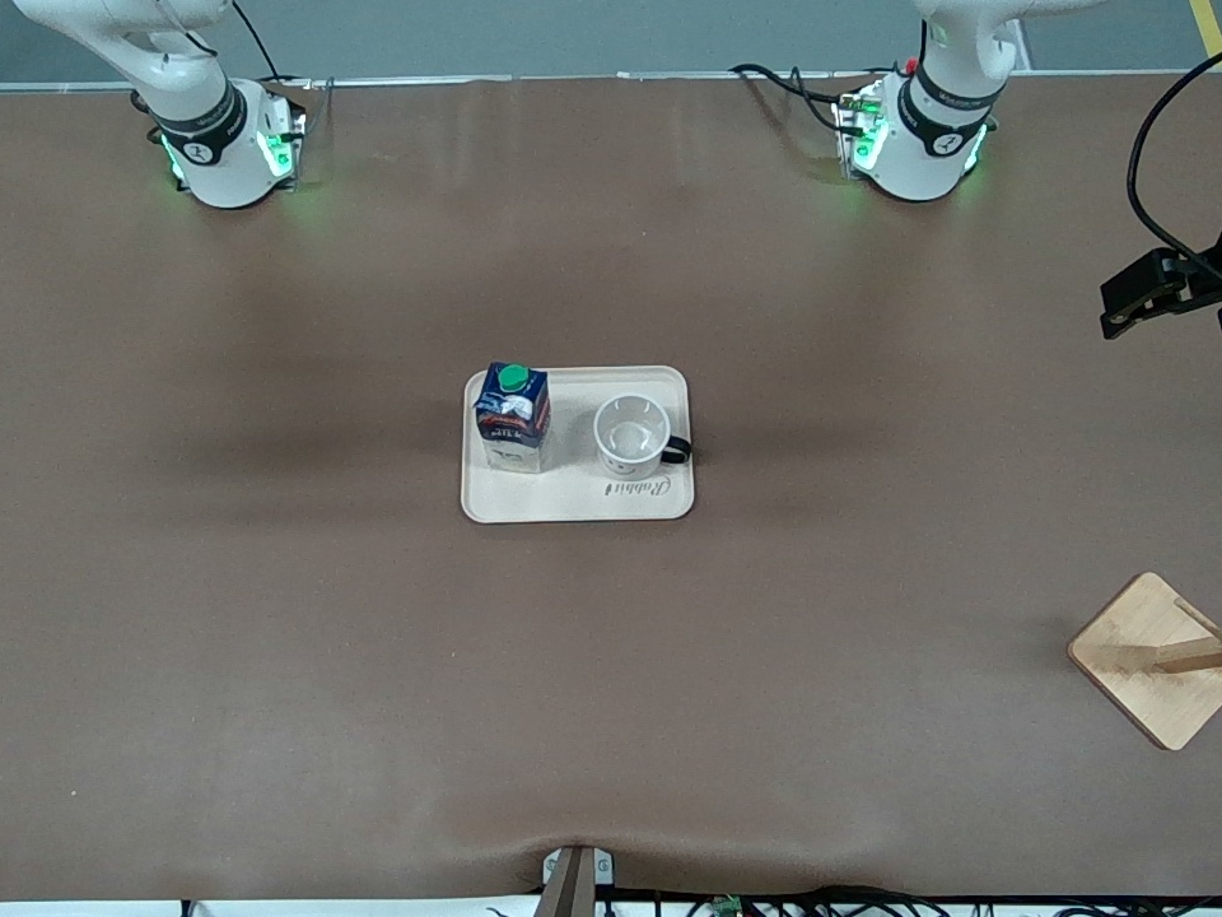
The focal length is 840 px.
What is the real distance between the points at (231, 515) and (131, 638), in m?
0.19
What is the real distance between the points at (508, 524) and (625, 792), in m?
0.36
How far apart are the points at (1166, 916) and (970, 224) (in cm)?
91.2
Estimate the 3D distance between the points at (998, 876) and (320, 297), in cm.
114.2
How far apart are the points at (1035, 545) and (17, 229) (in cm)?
152.6
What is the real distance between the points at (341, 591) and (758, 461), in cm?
57.1
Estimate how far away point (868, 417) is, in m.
1.14
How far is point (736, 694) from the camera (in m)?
1.02
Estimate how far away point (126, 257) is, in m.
1.25
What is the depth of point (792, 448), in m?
1.13
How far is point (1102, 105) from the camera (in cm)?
132.6
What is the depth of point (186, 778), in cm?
99.7
